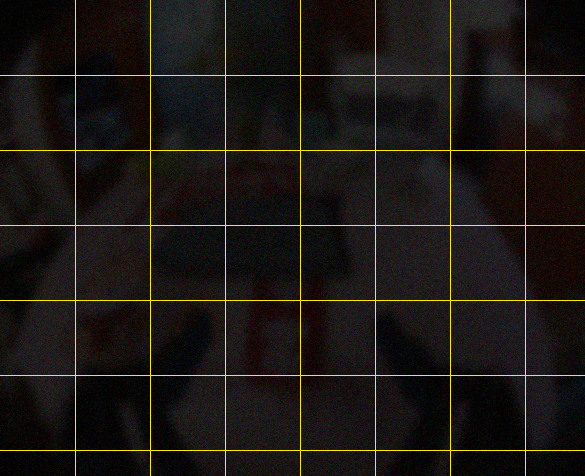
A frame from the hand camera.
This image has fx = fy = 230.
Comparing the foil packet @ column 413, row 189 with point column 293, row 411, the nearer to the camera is point column 293, row 411.
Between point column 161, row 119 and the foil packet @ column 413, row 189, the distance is 87.4 cm.
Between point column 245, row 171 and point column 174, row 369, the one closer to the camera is point column 174, row 369.
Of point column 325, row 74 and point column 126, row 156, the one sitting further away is point column 126, row 156.
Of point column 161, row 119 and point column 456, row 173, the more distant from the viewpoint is point column 456, row 173.
